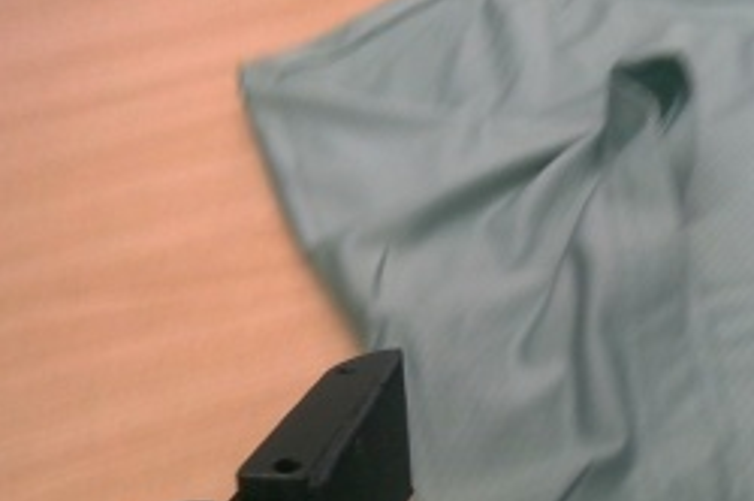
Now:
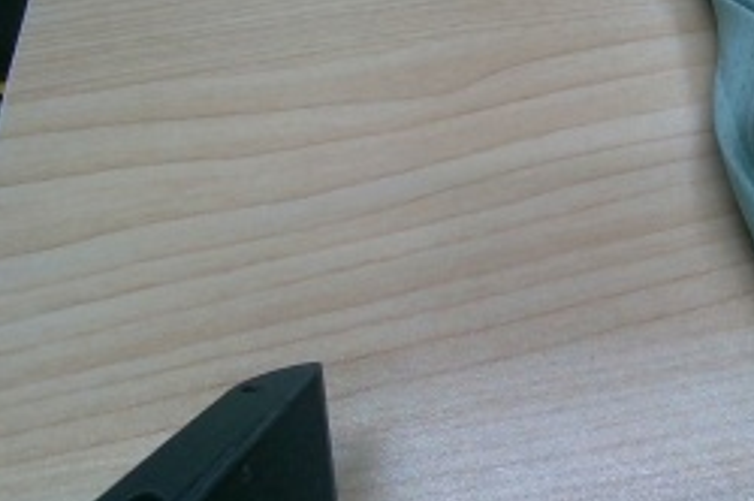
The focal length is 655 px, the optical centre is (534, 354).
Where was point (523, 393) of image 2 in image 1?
out of view
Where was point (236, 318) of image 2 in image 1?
out of view
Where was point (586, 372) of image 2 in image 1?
out of view
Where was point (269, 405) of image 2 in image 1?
on the gripper
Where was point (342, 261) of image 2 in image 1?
out of view
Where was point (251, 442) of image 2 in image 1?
on the gripper
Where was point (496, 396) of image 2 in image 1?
out of view
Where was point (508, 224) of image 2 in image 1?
out of view
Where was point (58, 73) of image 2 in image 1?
out of view
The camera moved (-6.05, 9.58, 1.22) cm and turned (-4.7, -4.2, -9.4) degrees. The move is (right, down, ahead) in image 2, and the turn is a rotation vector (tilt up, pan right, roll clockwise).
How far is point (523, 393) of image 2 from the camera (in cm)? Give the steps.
In image 1: out of view, so can't triangulate
Depth: about 10.9 cm
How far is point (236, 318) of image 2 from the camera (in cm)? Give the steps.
In image 1: out of view, so can't triangulate
Depth: about 11.6 cm
